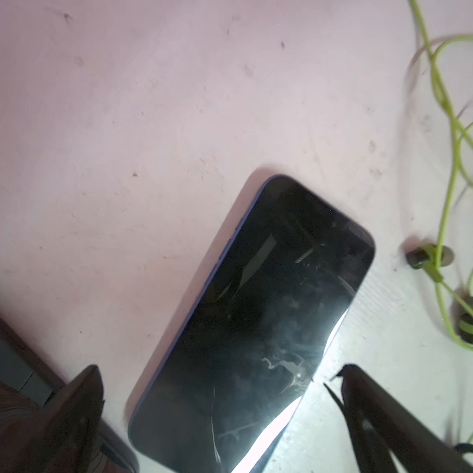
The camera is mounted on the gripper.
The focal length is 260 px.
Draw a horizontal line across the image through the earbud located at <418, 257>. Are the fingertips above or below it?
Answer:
below
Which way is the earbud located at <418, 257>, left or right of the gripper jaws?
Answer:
right
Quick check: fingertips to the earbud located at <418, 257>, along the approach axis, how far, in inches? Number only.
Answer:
2.7
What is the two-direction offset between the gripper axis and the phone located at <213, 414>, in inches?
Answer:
left by 0.2; down by 2.1
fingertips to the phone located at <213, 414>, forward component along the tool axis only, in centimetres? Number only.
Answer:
2.0
